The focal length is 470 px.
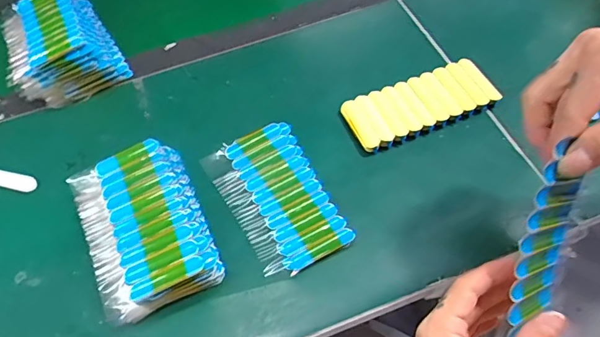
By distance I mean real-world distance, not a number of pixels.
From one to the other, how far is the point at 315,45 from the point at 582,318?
3.271 feet

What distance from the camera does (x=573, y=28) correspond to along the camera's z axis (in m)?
0.602

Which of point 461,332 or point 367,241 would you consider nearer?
point 461,332

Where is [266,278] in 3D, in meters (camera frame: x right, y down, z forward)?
(-0.029, 0.096, 0.407)

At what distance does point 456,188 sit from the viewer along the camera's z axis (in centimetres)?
43.9

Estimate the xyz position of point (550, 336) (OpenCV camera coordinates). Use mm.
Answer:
(147, 99, 275)

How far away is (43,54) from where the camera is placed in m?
0.519

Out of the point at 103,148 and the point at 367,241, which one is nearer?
the point at 367,241

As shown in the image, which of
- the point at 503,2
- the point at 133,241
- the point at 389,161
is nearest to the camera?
the point at 133,241

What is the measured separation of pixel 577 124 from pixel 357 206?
0.203 meters

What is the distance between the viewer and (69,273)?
1.382 ft

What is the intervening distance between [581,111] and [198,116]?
1.220 ft

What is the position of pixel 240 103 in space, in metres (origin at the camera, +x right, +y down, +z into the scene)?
(-0.066, -0.073, 0.526)

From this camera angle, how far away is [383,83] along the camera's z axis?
511mm

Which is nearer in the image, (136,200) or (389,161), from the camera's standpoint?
(136,200)

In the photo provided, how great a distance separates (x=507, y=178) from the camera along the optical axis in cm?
43.8

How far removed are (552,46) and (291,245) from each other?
1.516 feet

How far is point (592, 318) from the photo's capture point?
111.0cm

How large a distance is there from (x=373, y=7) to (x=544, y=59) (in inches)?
9.94

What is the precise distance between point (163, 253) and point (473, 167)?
0.295 m

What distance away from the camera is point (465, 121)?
485 mm

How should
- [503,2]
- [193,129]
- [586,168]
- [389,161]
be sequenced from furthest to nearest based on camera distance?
[503,2]
[193,129]
[389,161]
[586,168]

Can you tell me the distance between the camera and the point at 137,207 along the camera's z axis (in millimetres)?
412
